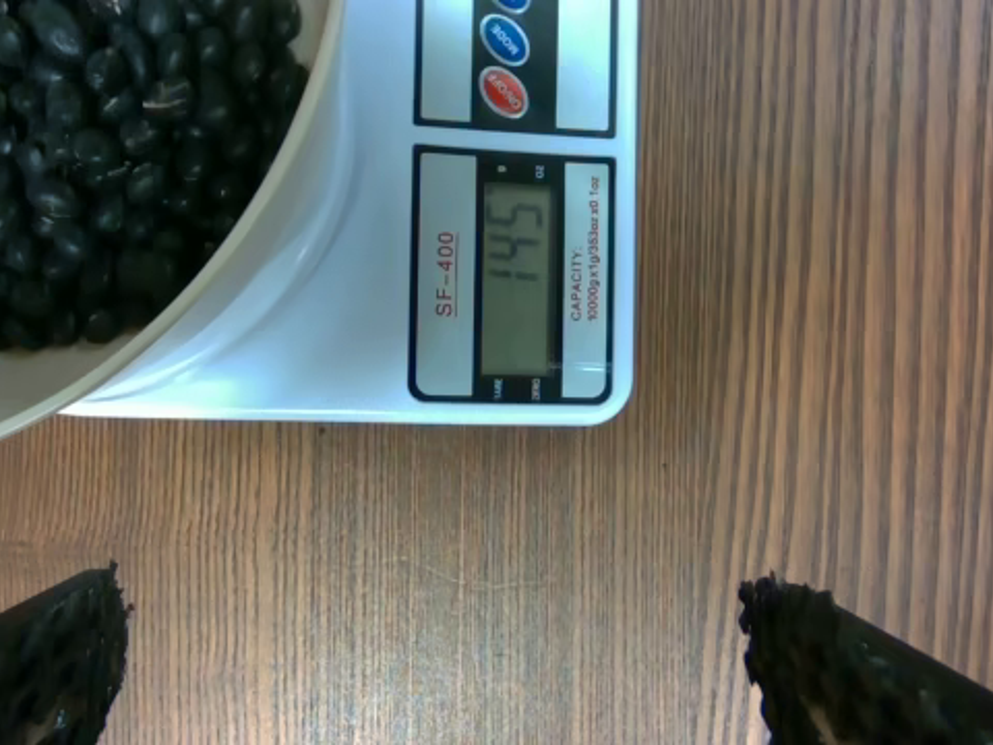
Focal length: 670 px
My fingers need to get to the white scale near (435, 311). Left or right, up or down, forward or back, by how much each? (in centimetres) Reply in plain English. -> Using the gripper's own axes, the move from the fingertips to the white scale near (435, 311) is 0.4 centimeters left, 0.9 centimeters up and 9.6 centimeters forward.
